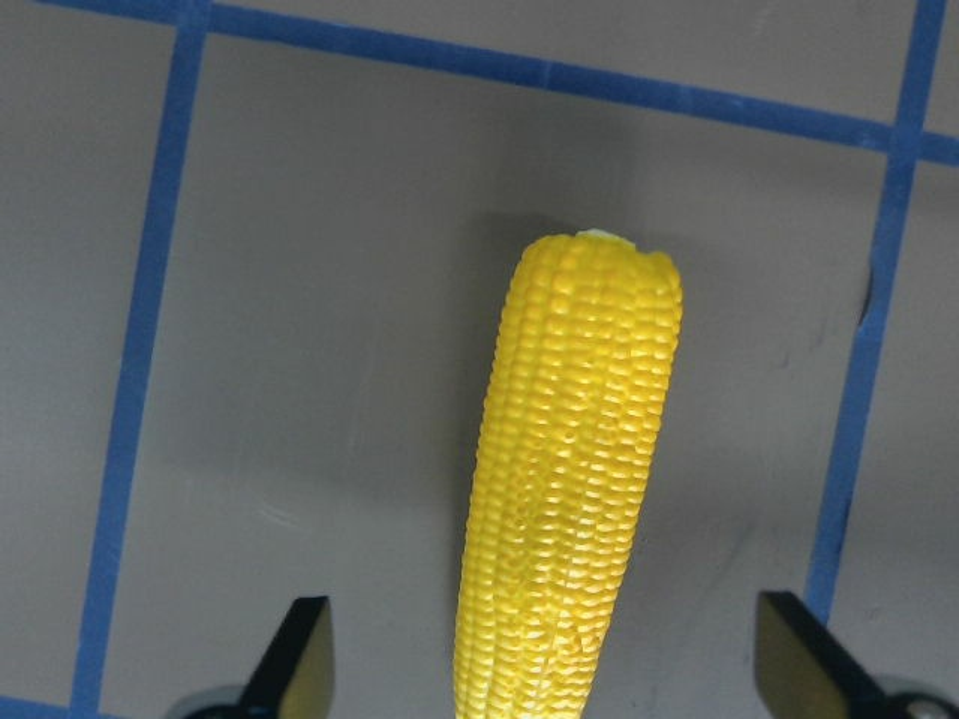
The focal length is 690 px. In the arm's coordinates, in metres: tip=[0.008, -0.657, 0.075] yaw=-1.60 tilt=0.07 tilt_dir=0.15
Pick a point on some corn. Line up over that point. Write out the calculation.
Corn: at (577, 480)
Going straight down, the gripper lands at: (530, 567)
Gap right in the picture ≈ 0.012 m
Gap up in the picture ≈ 0.024 m
Picture right, in the arm's axes = (cos(yaw), sin(yaw)) = (cos(-1.60), sin(-1.60)) = (-0.029, -1.000)
Picture up, in the arm's axes = (-sin(yaw), cos(yaw)) = (1.000, -0.029)
Move = gap right × picture right + gap up × picture up = 0.012 × (-0.029, -1.000) + 0.024 × (1.000, -0.029) = (0.024, -0.013) m
Goal = tip + move = (0.008, -0.657) + (0.024, -0.013) = (0.032, -0.670) m
Distance to move = √(0.024² + (-0.013)²) = 0.027 m
Lined up to begin with (within 0.02 m)? 0.027 ≥ 0.02, so no
